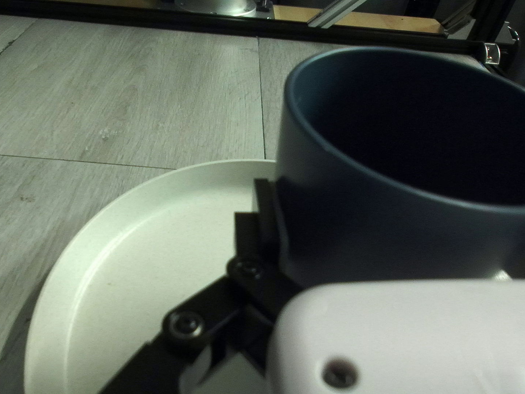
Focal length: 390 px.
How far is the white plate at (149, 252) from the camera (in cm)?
24.6
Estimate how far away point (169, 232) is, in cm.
26.9
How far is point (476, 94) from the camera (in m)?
0.14
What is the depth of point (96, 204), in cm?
28.7
